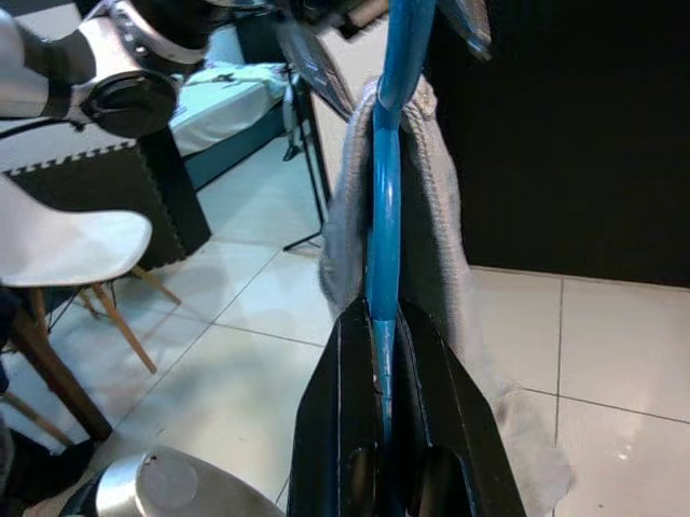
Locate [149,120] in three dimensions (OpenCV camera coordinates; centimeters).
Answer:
(-15.4, -10.4, 34.4)

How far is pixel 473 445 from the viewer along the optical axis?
0.213ft

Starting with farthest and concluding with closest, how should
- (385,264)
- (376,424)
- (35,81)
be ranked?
1. (35,81)
2. (385,264)
3. (376,424)

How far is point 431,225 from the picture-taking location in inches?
4.32

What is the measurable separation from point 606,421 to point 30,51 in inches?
43.38

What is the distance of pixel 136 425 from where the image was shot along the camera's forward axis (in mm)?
1061

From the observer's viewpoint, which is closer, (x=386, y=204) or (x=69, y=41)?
(x=386, y=204)

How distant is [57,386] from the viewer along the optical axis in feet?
3.200

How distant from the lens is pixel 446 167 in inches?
4.44

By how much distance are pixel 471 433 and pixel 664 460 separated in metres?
1.071

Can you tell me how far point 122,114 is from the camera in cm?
32.7

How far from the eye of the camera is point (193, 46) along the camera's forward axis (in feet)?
1.018

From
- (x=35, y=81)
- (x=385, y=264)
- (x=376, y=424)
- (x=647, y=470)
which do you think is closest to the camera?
(x=376, y=424)

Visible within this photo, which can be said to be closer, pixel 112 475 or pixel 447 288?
pixel 447 288

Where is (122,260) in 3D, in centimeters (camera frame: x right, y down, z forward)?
(-55.8, 2.1, 109.3)

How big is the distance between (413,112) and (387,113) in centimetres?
1.5

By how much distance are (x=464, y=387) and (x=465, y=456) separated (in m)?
0.013

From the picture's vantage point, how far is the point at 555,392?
3.198ft

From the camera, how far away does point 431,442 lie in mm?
64

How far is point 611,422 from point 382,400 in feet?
3.489

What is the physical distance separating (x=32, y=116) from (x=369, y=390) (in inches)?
13.29

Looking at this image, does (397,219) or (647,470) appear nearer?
(397,219)

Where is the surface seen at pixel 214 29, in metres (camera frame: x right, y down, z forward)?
(-0.093, -0.158, 0.311)
